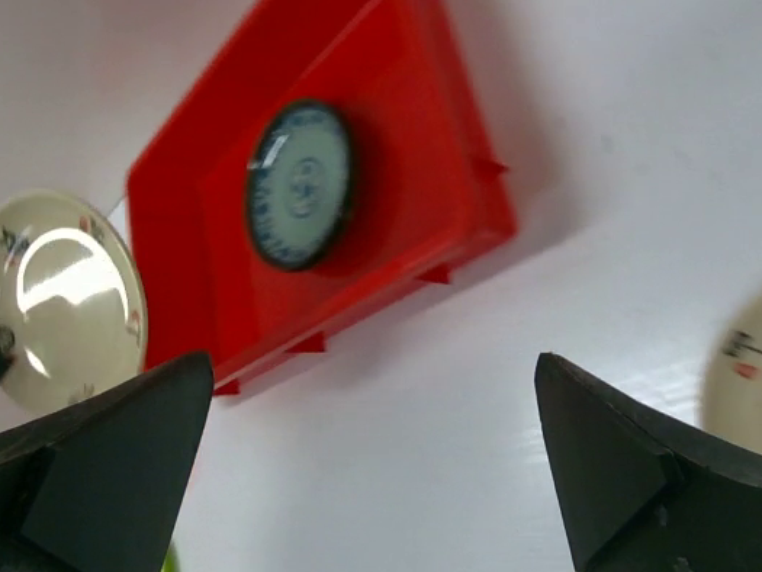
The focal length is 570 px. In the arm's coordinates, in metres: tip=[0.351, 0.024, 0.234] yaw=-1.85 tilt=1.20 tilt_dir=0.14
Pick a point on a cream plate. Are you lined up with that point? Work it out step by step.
Cream plate: at (55, 296)
Where the gripper would land, going straight down: (680, 370)
Offset right in the image ≈ -0.314 m
Offset up in the image ≈ 0.047 m
Image right, in the arm's axes = (cos(yaw), sin(yaw)) = (cos(-1.85), sin(-1.85)) = (-0.276, -0.961)
Image up, in the arm's axes = (-sin(yaw), cos(yaw)) = (0.961, -0.276)
Move = offset right * image right + offset up * image up = -0.314 * (-0.276, -0.961) + 0.047 * (0.961, -0.276) = (0.132, 0.289) m
New position = tip + move = (0.351, 0.024) + (0.132, 0.289) = (0.483, 0.313) m
Distance to move = sqrt(0.132^2 + 0.289^2) = 0.318 m
Lined up (within 0.02 m)? 0.318 >= 0.02, so no
